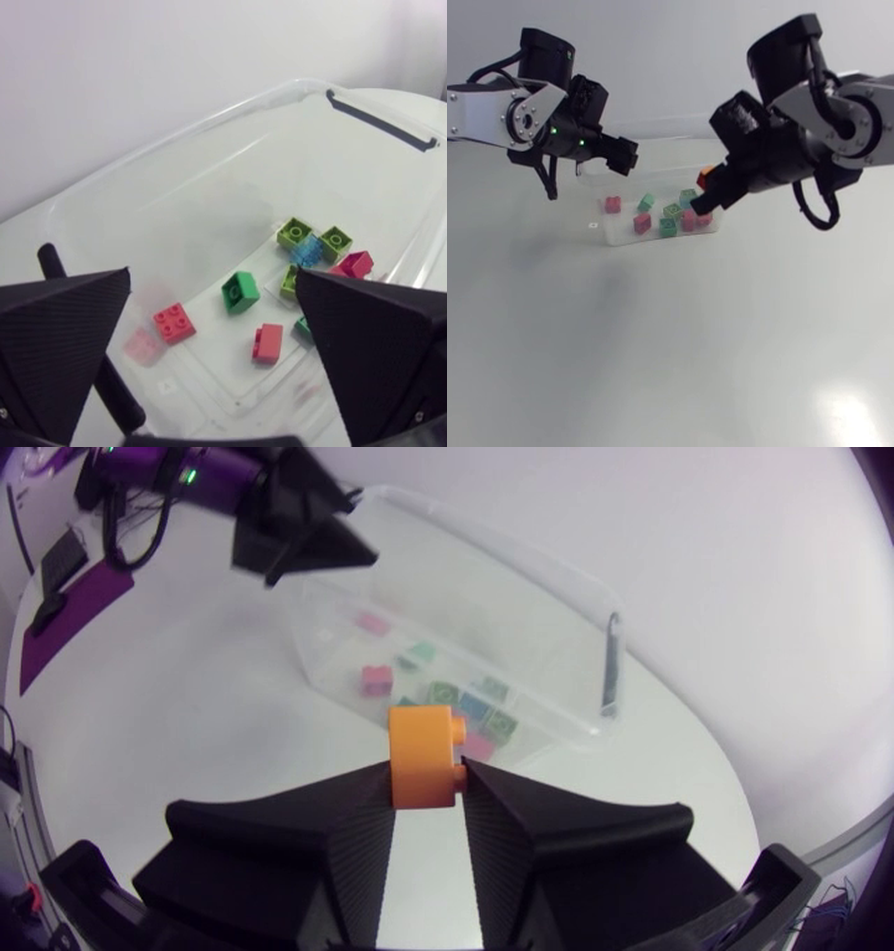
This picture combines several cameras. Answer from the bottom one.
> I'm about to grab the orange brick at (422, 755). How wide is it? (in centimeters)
1.9 centimeters
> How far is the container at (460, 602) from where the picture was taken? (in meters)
0.351 meters
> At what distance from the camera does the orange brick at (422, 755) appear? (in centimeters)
9.2 centimeters
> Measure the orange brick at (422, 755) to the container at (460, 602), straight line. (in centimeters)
28.4 centimeters
